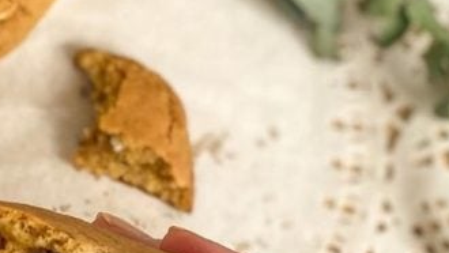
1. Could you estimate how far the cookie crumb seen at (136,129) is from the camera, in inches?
16.2 inches
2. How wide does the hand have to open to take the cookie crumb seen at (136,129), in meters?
0.029 meters
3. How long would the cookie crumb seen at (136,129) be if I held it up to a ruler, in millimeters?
44 millimeters
